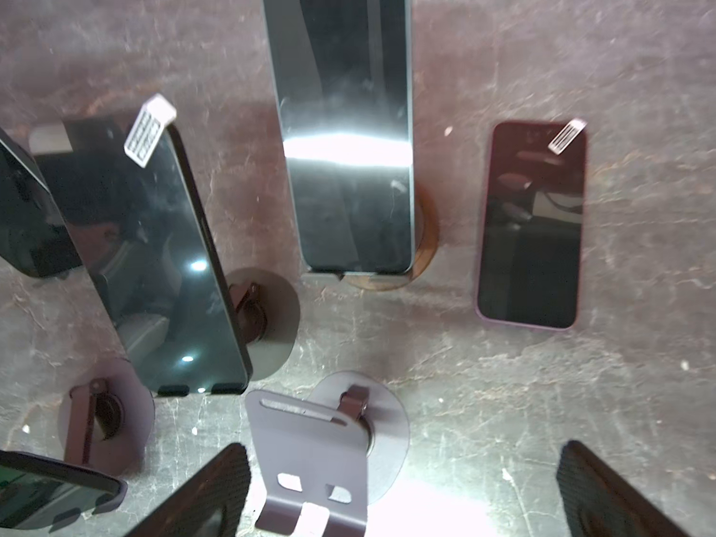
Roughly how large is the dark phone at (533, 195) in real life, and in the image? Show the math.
True span ≈ 14.5 cm
Edges: (525, 324), (538, 123)
Span in pixels = √((538 - 525)² + (324 - 123)²) = 201 px
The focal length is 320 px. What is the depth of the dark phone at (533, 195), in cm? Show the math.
Distance from the camera = focal length × true span / span in pixels = 320 × 14.5 / 201 = 23.1 cm
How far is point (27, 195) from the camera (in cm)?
22.4
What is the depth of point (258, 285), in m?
0.259
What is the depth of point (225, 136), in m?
0.295
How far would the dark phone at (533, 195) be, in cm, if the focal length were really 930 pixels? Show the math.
Distance from the camera = focal length × true span / span in pixels = 930 × 14.5 / 201 = 67.1 cm
